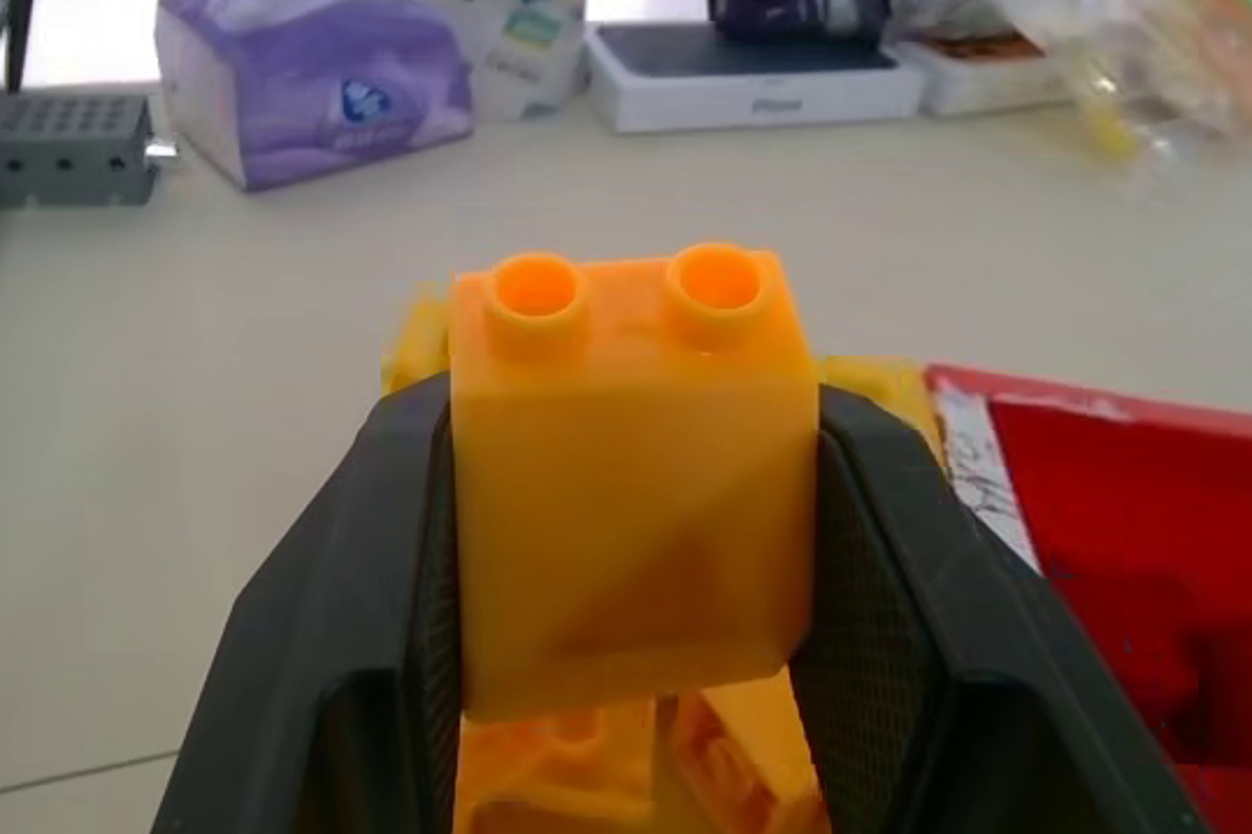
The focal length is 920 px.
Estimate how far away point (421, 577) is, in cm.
6.6
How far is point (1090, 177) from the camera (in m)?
0.448
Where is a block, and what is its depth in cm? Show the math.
Position in the image: (626, 456)
Edge pixels: (629, 261), (649, 692)
Apparent span = √((649 - 629)² + (692 - 261)²) = 431 px
Real span ≈ 3.9 cm
Depth = focal length · real span / apparent span = 920 · 3.9 / 431 = 8.3 cm
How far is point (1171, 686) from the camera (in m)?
0.194
